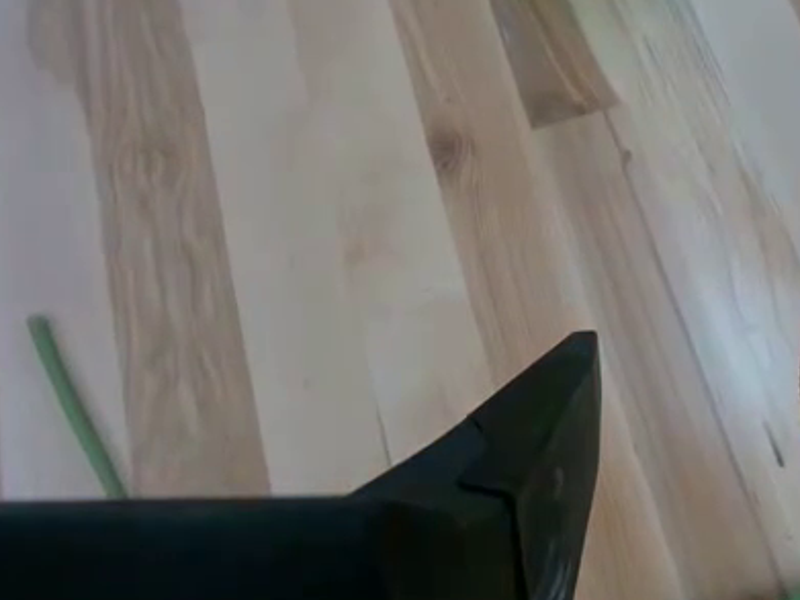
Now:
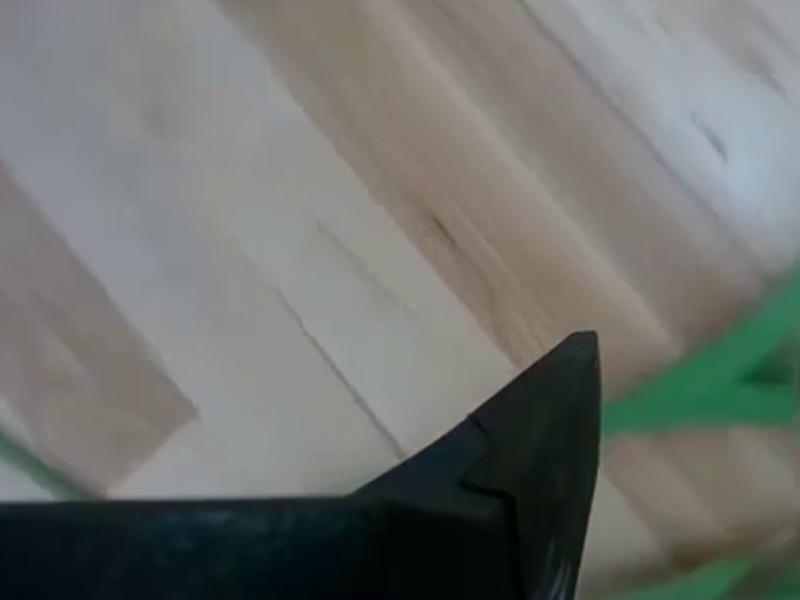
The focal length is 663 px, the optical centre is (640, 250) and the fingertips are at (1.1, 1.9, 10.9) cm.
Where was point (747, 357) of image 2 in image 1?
out of view
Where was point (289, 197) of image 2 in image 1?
[425, 357]
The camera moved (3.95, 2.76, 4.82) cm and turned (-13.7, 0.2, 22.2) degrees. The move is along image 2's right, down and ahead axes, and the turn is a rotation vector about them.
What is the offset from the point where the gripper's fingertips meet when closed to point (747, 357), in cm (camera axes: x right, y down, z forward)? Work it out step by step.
Match in image 1: out of view, so can't triangulate
Depth by eye ≈ 19.3 cm
Right of the camera = (x - centre x) · depth / focal length = (747 - 640) · 19.3 / 663 = 3.1 cm
Down from the camera = (y - centre y) · depth / focal length = (357 - 250) · 19.3 / 663 = 3.1 cm
Offset = (right, down, depth) - fingertips = (3.1, 3.1, 19.3) - (1.1, 1.9, 10.9) = (2.0, 1.2, 8.4) cm
If I closed now, would that point be between the fingertips? no
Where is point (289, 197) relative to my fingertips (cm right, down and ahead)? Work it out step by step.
Match in image 1: (425, 357)
Lens distortion: small
Without the rotation = (425, 357) rotated by (13.7, -0.2, -22.2) degrees = (453, 273)
Parallax in x = 453 - 289 = 164 px
Pixels from centre = 453 - 640 = -187 px
Depth = (focal length · move right - pixels from centre · move ahead) / parallax = (663 · 3.95 - (-187) · 4.82) / 164 = (2618.85 - (-901.34)) / 164 = 3520.19 / 164 = 21.5 cm
Right of the camera = (x - centre x) · depth / focal length = (289 - 640) · 21.5 / 663 = -11.4 cm
Down from the camera = (y - centre y) · depth / focal length = (197 - 250) · 21.5 / 663 = -1.7 cm
Offset = (right, down, depth) - fingertips = (-11.4, -1.7, 21.5) - (1.1, 1.9, 10.9) = (-12.5, -3.6, 10.6) cm
If I closed now, would that point be between the fingertips? no
